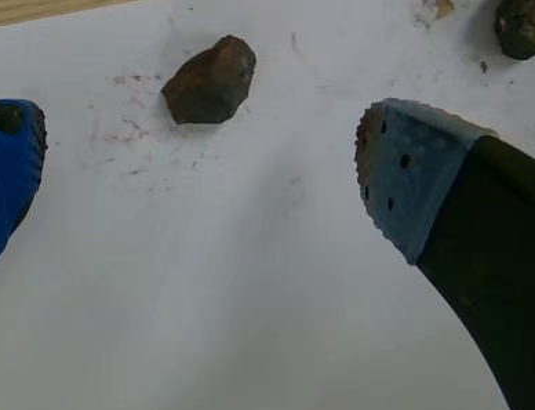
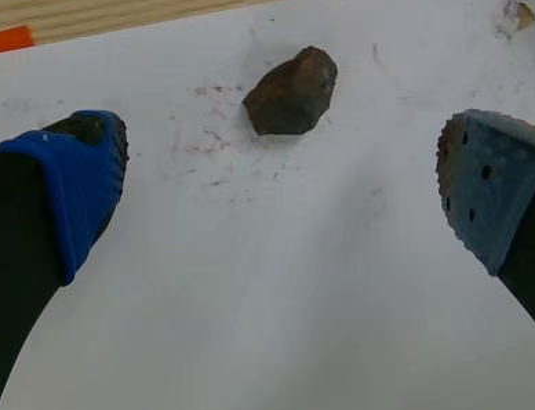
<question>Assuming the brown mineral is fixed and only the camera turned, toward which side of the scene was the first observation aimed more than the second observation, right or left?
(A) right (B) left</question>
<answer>A</answer>
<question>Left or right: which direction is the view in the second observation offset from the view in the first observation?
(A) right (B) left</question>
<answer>B</answer>
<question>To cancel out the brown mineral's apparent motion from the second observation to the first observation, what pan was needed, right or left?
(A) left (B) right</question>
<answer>A</answer>
